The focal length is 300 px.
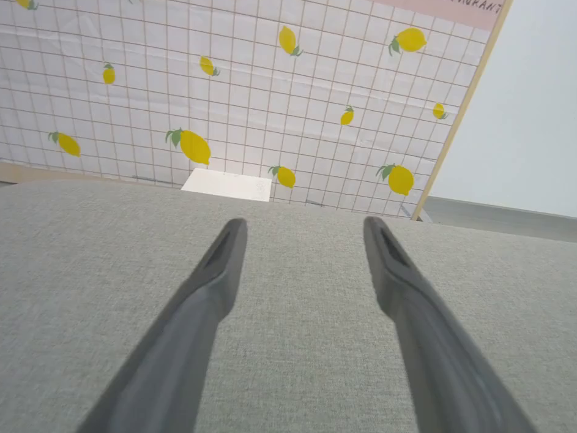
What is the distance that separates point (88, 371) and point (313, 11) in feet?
2.222

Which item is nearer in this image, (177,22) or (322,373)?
(322,373)

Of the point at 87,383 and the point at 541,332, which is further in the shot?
the point at 541,332

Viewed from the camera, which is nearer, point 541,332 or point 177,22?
point 541,332

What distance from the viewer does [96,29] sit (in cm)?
60.5

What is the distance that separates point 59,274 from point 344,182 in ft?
2.237

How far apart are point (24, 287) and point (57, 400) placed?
90mm

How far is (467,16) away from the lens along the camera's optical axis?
0.592 meters

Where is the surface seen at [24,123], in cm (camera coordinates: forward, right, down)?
(71.2, -63.9, -22.5)

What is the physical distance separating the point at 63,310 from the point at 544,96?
116.6cm

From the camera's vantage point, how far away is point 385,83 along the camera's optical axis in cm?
66.6

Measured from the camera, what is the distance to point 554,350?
218 mm

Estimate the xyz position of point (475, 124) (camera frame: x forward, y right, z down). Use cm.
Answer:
(87.5, 55.8, -27.5)

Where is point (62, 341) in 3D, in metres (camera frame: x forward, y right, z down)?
(0.169, -0.127, 0.070)

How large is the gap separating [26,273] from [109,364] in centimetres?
10.2

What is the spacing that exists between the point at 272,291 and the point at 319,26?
594 mm

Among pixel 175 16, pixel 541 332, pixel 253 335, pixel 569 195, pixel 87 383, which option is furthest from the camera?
pixel 569 195

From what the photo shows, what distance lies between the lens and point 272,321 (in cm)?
20.2

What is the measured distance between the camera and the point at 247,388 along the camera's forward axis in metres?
0.164

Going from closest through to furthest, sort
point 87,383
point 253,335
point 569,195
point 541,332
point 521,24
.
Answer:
point 87,383, point 253,335, point 541,332, point 521,24, point 569,195

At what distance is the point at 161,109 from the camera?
699 mm

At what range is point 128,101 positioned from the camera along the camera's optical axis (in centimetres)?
69.0

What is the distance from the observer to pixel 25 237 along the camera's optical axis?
0.235 meters
